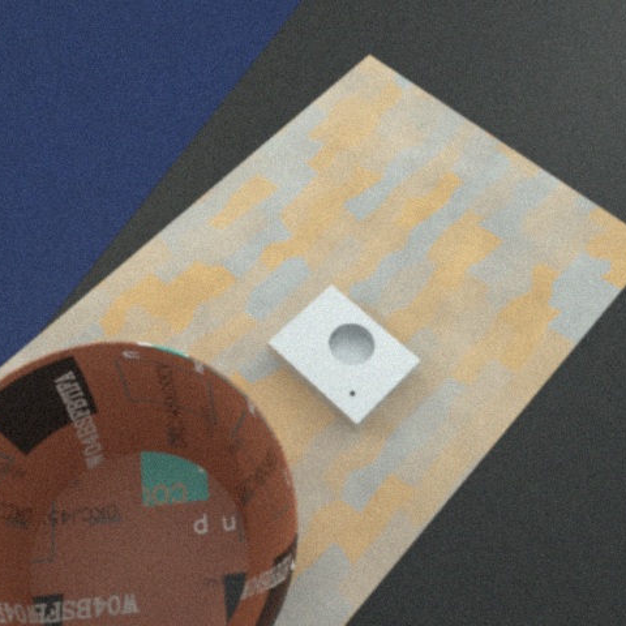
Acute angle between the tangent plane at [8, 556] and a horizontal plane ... 70°
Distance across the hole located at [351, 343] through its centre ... 3 cm
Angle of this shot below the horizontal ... 64°
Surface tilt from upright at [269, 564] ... 17°
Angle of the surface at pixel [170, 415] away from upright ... 16°
